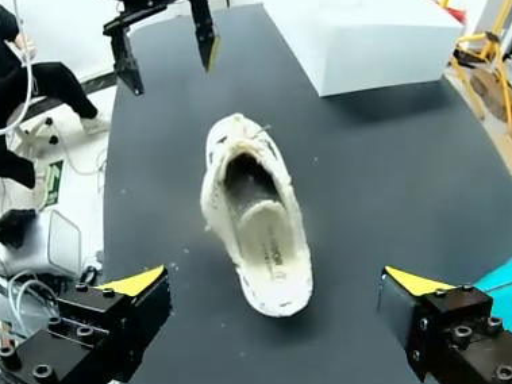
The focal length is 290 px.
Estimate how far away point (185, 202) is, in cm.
36.7
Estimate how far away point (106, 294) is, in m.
0.067
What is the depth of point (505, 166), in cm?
40.8
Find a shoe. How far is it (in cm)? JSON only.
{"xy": [256, 210], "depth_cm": 27.3}
